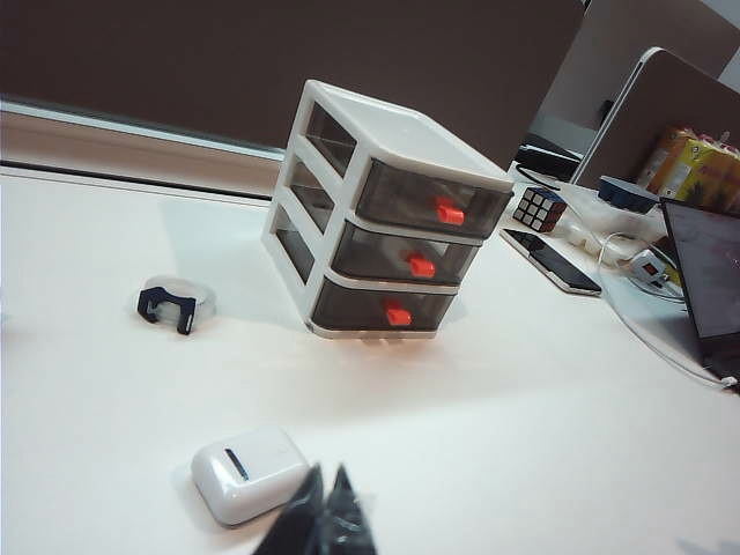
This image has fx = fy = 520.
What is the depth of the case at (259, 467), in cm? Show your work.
True size ≈ 5.3 cm
Endpoints: (202, 496), (298, 448)
Apparent size = √((298 − 202)² + (496 − 448)²) = 107 px
Depth = focal length × true size / apparent size = 520 × 5.3 / 107 = 25.8 cm
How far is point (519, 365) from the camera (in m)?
0.495
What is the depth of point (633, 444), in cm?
45.0
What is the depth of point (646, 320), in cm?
72.7
